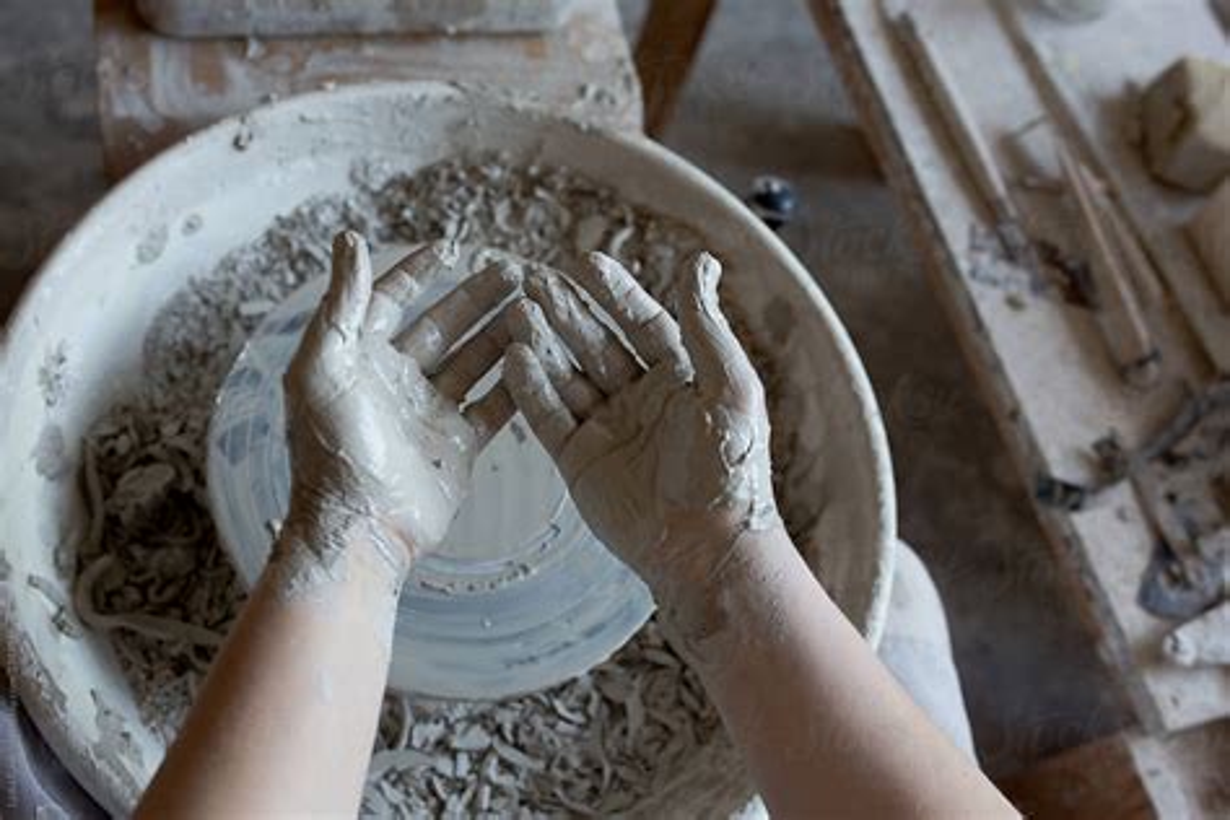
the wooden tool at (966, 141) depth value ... 1.36 m
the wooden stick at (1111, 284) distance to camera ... 1.33 m
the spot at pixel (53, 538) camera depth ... 1.04 m
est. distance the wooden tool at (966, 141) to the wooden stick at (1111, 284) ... 0.13 m
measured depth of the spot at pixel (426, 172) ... 1.19 m
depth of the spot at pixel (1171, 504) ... 1.29 m
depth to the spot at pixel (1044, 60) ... 1.41 m
